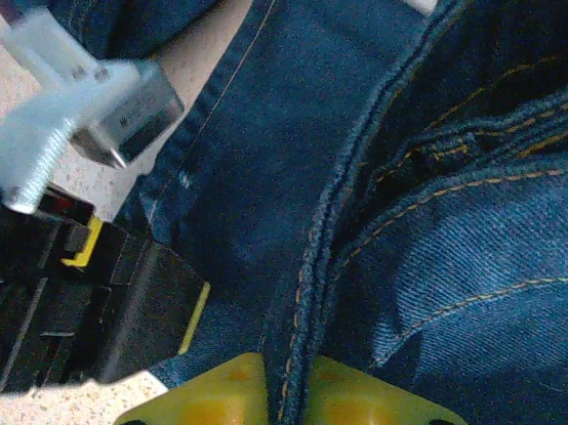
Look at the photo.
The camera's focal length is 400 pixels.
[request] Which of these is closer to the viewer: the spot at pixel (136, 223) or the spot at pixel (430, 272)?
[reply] The spot at pixel (430, 272).
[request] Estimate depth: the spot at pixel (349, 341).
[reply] About 12 cm.
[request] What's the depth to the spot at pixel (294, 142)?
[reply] About 23 cm.
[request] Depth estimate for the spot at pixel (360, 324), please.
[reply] About 12 cm.
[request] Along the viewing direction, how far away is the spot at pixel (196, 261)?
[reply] About 23 cm.
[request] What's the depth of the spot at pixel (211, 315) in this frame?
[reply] About 23 cm.
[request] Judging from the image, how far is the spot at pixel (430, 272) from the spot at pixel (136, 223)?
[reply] About 19 cm.
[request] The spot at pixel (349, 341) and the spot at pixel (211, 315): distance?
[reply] About 13 cm.
